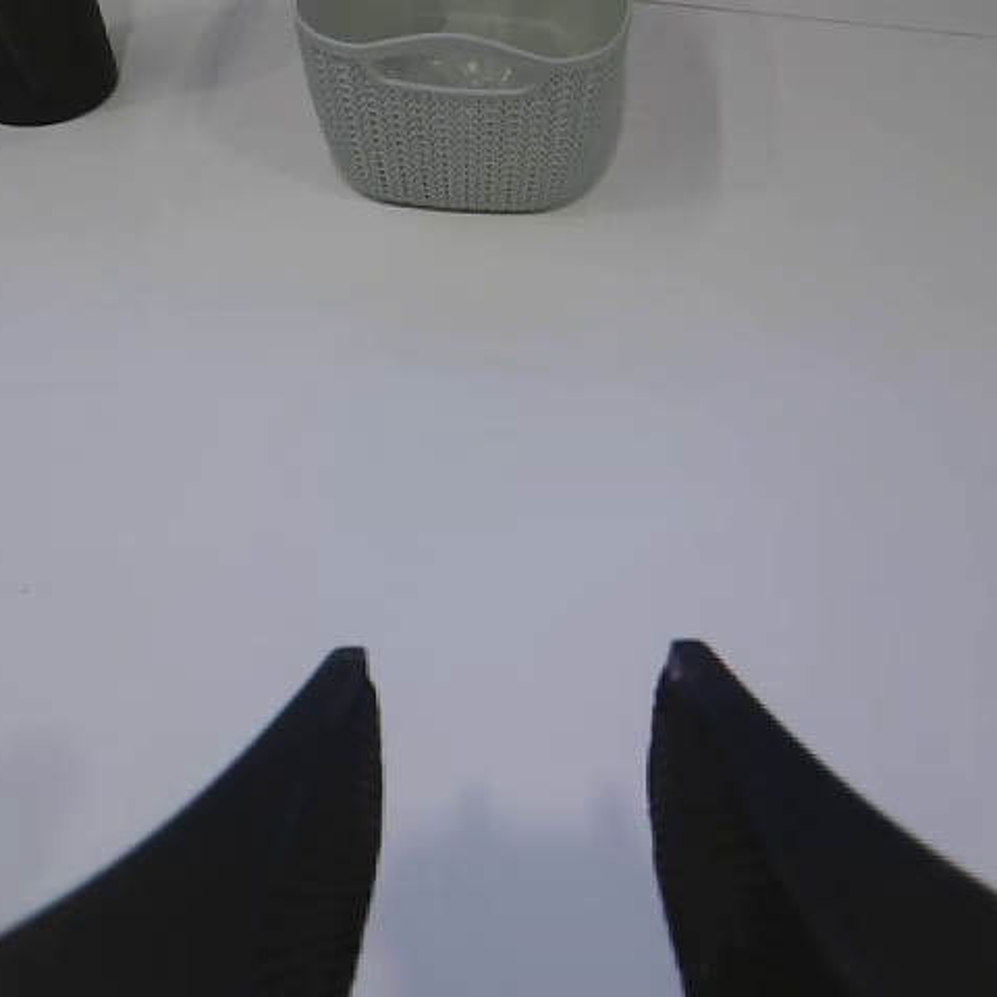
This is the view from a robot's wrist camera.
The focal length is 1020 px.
Is it an upward or downward move in the gripper's image to point at the plastic sheet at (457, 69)? Up.
For alignment with the plastic sheet, is a rightward move of the end effector required? no
